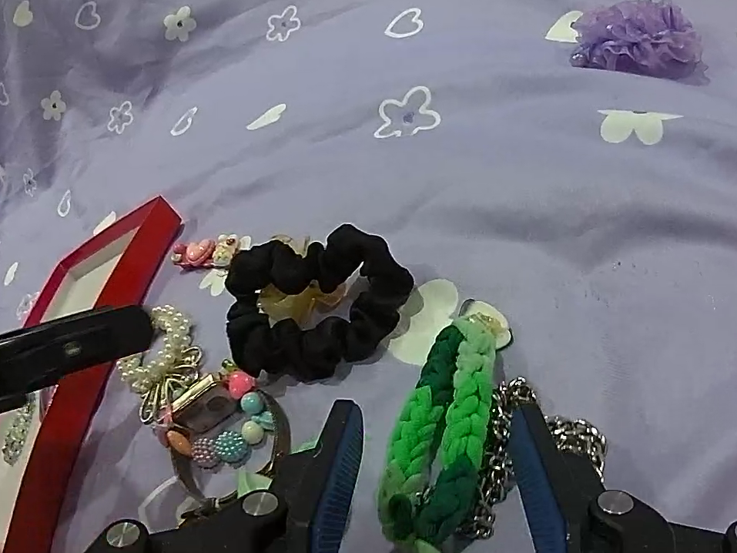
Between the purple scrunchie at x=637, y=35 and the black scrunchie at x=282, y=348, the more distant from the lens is the purple scrunchie.
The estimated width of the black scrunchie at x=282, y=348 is 2.0 inches.
